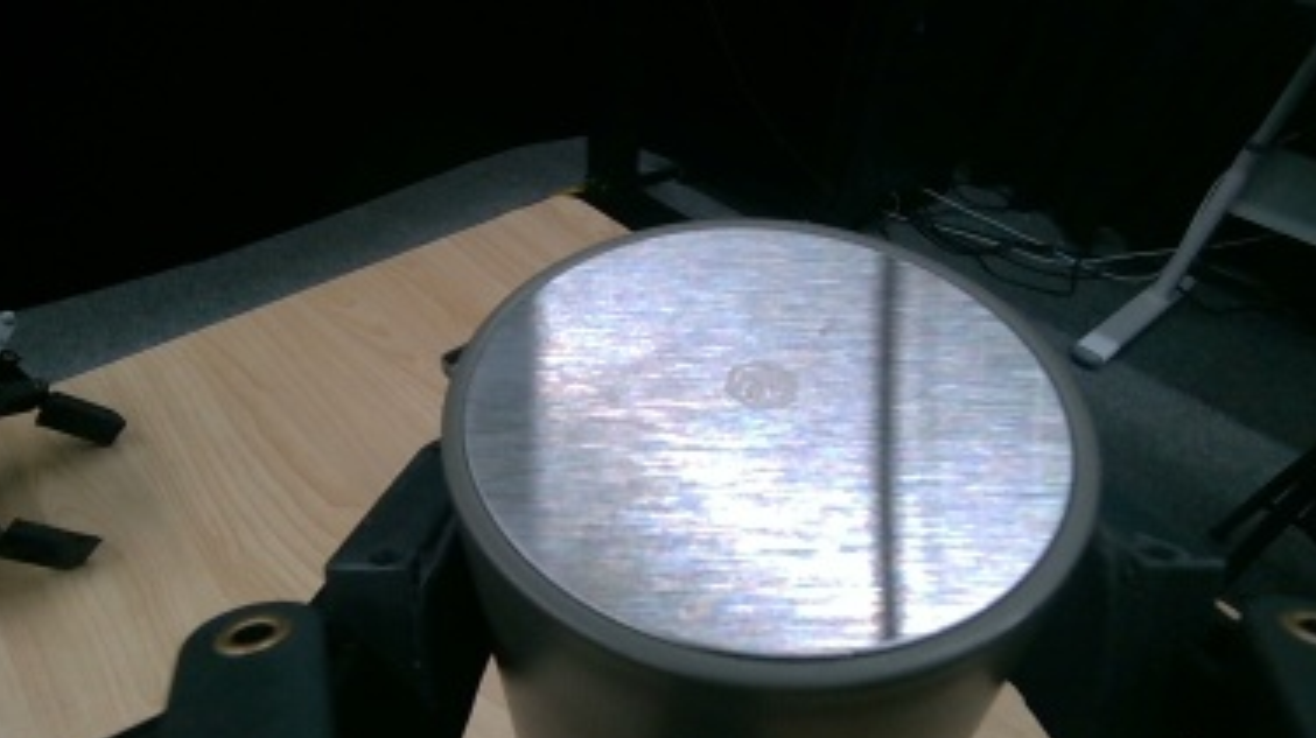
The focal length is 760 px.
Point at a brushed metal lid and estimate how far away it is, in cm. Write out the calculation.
Position in the image: (757, 421)
Edge pixels: (453, 438), (1079, 438)
Size in the image = 1079 - 453 = 626 px
True size ≈ 5.7 cm
Distance = focal length · true size / size in the image = 760 · 5.7 / 626 = 6.9 cm
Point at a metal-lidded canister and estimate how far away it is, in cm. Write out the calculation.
Position in the image: (775, 470)
Edge pixels: (467, 529), (1090, 529)
Size in the image = 1090 - 467 = 623 px
True size ≈ 5.1 cm
Distance = focal length · true size / size in the image = 760 · 5.1 / 623 = 6.2 cm
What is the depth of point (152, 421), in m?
0.490
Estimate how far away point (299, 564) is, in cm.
42.3
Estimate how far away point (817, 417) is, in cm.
7.0
